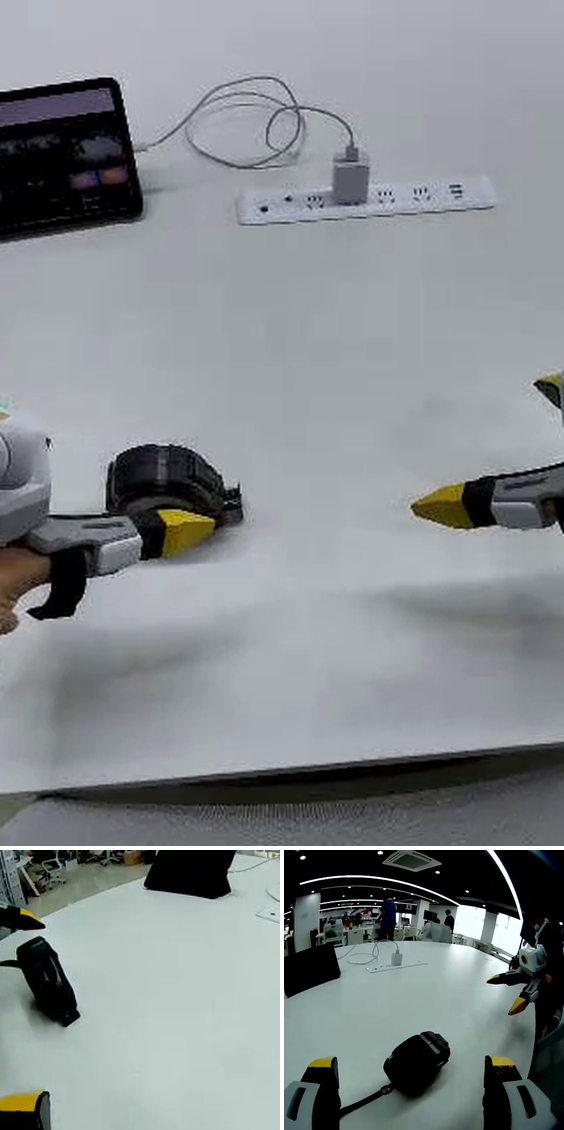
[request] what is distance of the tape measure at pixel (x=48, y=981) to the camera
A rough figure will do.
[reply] Approx. 27 centimeters
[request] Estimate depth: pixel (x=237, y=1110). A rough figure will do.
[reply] Approx. 17 centimeters
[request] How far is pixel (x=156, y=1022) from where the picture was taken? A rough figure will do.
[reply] Approx. 26 centimeters
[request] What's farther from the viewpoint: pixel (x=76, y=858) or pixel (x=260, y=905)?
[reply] Pixel (x=76, y=858)
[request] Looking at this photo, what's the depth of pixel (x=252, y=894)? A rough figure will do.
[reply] Approx. 51 centimeters
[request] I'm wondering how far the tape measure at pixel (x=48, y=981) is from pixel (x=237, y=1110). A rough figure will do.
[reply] Approx. 23 centimeters
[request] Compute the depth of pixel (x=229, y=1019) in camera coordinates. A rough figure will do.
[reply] Approx. 24 centimeters
